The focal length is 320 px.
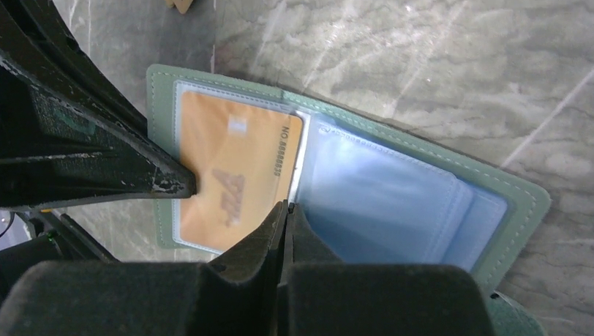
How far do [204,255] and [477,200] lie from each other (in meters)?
0.174

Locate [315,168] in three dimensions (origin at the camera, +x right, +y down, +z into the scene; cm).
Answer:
(0.8, 0.0, 13.5)

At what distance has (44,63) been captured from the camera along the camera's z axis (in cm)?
12.2

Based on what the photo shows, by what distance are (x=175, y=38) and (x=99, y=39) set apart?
90mm

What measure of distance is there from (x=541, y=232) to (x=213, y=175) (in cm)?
13.4

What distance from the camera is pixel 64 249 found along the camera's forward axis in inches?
14.12

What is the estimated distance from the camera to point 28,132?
0.132 metres

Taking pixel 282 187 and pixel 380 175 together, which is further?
pixel 282 187

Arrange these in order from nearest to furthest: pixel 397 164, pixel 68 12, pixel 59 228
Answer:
pixel 397 164
pixel 68 12
pixel 59 228

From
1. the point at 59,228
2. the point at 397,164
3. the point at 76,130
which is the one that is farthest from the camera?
the point at 59,228

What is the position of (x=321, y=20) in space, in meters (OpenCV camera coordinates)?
(0.010, -0.058, 0.124)

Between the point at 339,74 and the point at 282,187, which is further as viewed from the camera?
the point at 282,187

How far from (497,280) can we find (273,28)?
0.429ft

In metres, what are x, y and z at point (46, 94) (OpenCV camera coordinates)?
(-0.096, -0.028, 0.121)

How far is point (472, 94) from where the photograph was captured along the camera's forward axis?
0.100m

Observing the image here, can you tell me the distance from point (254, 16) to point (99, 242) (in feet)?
1.024

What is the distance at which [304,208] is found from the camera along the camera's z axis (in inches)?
5.63

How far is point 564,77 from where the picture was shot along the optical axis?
86 mm

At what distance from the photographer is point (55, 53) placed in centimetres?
13.1

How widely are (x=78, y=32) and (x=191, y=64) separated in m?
0.135

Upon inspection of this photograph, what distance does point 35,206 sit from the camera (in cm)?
14.0

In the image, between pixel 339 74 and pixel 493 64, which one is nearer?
pixel 493 64

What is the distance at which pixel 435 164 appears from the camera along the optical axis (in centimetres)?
10.9
